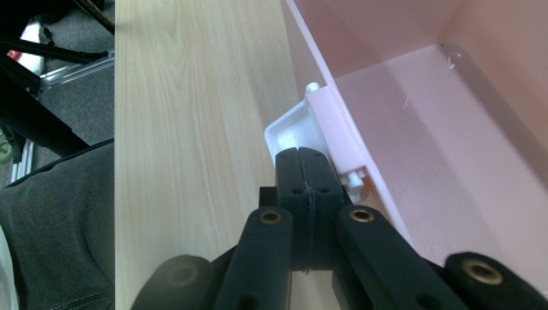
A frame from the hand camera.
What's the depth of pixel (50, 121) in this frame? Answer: roughly 438 mm
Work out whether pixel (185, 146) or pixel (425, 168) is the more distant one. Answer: pixel (185, 146)
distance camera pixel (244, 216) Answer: roughly 216 mm
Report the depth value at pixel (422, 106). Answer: roughly 223 mm
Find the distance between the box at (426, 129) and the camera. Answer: roughly 216 mm
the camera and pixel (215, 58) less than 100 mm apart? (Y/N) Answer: N
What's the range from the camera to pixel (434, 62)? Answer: roughly 237 mm
